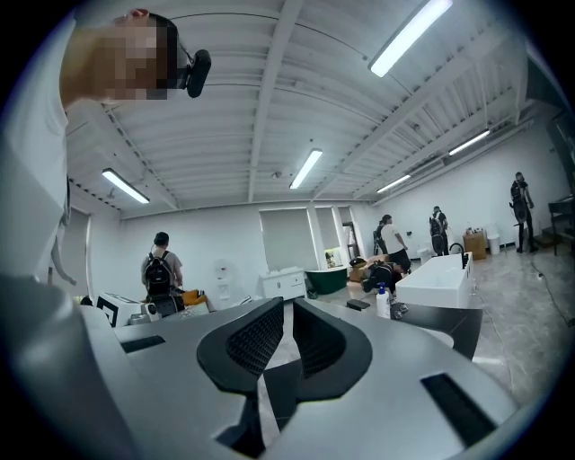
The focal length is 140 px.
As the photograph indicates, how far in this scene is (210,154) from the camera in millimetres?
1853

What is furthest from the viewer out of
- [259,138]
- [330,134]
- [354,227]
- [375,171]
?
[354,227]

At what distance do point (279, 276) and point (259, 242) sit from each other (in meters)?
1.07

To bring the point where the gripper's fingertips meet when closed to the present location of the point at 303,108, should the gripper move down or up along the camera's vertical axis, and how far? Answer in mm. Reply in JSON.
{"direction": "up", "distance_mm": 1661}

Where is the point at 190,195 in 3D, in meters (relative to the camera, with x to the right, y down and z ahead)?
(-2.406, -0.884, 2.819)

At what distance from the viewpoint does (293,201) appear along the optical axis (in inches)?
162.37

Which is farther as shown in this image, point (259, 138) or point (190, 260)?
point (190, 260)

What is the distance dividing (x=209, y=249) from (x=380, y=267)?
3687mm

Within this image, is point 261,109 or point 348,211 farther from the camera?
point 348,211

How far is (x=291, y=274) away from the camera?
3.13 m

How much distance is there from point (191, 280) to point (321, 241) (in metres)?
3.73

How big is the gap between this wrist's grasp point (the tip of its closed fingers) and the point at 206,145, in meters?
2.41

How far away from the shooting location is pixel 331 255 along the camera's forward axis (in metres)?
4.40

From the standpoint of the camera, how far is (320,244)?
4091mm

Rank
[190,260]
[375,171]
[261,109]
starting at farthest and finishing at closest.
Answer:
[375,171] → [190,260] → [261,109]

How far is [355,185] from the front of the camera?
4.03 metres

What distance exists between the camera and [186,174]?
2124mm

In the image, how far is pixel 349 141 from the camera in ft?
6.89

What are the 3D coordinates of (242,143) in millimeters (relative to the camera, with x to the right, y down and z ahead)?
(-725, -1371, 1824)

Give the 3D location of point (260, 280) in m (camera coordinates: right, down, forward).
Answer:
(-0.688, 1.211, 3.199)

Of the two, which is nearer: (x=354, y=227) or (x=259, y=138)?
(x=259, y=138)

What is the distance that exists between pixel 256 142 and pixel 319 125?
3.208 ft

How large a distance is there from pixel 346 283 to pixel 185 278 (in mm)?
4195

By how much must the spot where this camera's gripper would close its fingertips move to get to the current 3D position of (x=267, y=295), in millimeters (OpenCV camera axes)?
(-494, 1417, 2845)

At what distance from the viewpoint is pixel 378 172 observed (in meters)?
3.27

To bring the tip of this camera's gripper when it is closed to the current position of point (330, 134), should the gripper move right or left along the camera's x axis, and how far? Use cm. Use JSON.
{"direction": "right", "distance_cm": 68.6}

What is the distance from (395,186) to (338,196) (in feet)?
7.19
